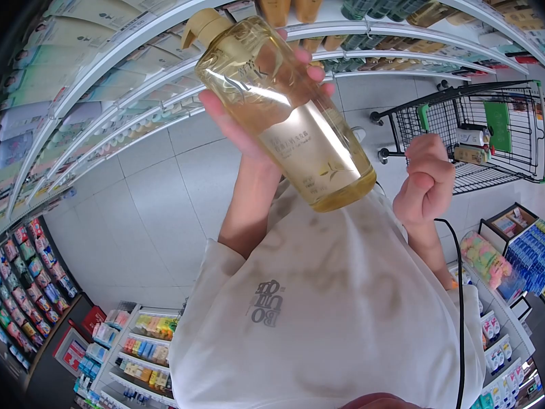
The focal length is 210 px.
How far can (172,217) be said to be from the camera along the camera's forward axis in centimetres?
161.8

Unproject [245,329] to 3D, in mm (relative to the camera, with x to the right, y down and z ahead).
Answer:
(-29, 127, 186)

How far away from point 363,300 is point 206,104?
239 mm

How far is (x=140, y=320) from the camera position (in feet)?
7.234

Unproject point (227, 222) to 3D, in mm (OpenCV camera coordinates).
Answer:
(-69, 28, 316)

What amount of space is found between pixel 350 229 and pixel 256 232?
14.1cm

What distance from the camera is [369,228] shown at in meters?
0.273

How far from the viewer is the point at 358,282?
0.644ft

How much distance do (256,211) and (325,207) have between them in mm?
111

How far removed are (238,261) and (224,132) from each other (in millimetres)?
174

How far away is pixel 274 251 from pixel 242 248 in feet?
0.216

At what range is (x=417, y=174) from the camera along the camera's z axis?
150mm

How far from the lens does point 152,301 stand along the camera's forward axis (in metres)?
2.255

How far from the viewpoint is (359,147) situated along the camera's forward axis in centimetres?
20.0

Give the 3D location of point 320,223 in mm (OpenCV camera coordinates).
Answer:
(69, 27, 296)

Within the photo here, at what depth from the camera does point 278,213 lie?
1.234 ft

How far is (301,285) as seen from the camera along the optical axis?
0.696ft
